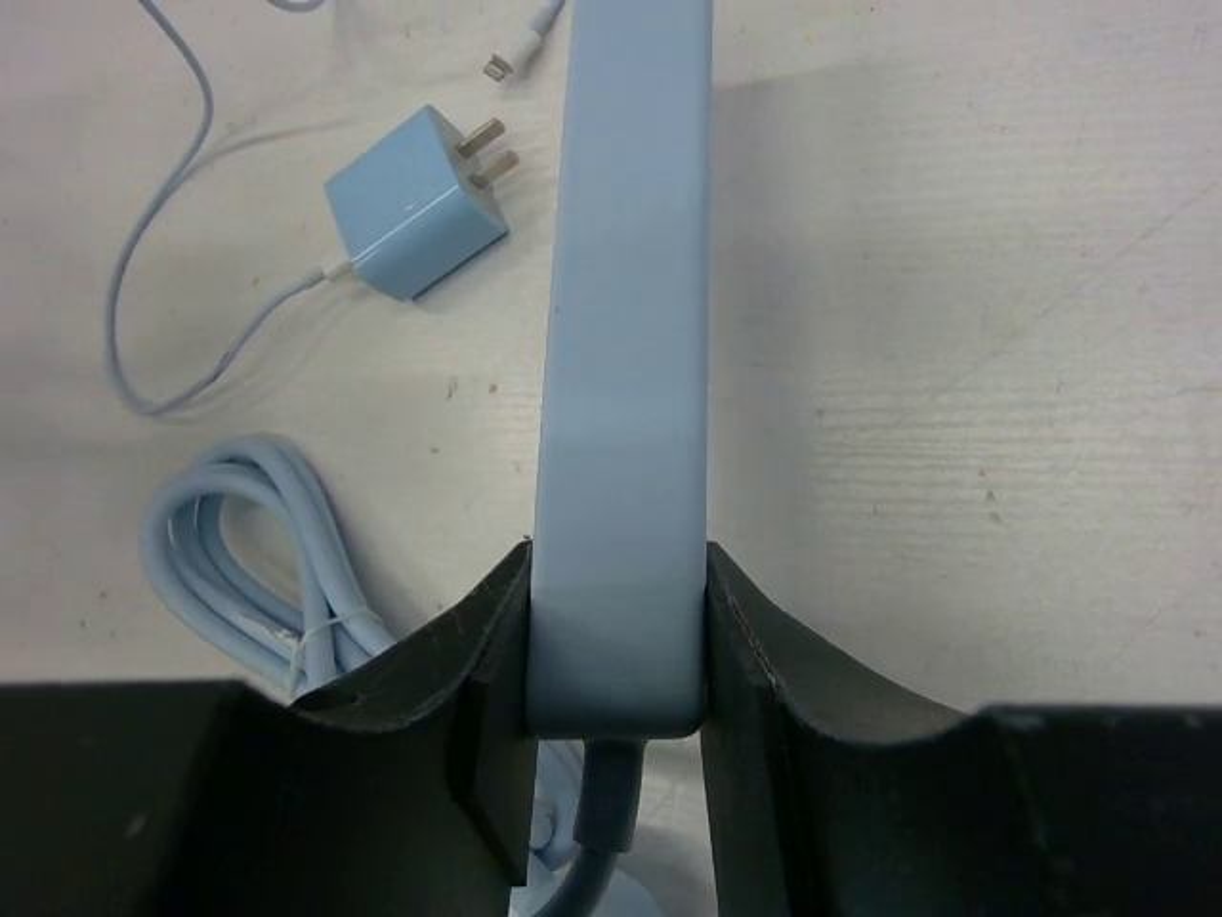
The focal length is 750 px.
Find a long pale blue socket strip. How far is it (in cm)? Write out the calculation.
Location: (617, 574)
Endpoints: (547, 366), (706, 370)
Size in the image = sqrt((706 - 547)^2 + (370 - 366)^2) = 159 px
True size ≈ 2.5 cm
Distance = focal length * true size / size in the image = 750 * 2.5 / 159 = 11.8 cm
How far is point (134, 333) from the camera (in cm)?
29.7
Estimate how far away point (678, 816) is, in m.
0.19
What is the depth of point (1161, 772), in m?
0.03
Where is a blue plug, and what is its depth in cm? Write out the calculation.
Location: (413, 205)
Endpoints: (386, 136), (469, 257)
Size in the image = sqrt((469 - 386)^2 + (257 - 136)^2) = 147 px
True size ≈ 4.3 cm
Distance = focal length * true size / size in the image = 750 * 4.3 / 147 = 21.9 cm
